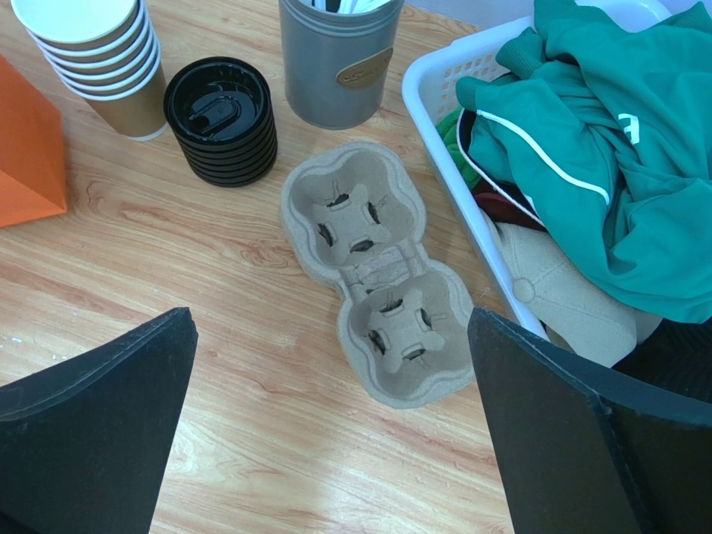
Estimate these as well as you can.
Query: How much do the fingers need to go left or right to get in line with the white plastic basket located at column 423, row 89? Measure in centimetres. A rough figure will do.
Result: 8 centimetres right
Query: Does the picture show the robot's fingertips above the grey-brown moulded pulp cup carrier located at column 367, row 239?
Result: No
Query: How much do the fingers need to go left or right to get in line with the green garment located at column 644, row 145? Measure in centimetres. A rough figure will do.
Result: 20 centimetres right
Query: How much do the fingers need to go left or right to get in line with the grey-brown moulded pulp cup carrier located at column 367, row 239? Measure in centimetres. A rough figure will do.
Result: 3 centimetres right
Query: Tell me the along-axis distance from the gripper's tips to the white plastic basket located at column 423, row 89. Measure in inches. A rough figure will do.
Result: Around 12 inches
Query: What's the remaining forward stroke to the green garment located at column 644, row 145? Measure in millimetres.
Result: Around 168 millimetres
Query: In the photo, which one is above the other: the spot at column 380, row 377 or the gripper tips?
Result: The gripper tips
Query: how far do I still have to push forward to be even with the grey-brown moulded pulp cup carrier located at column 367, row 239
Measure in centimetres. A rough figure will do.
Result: Around 20 centimetres
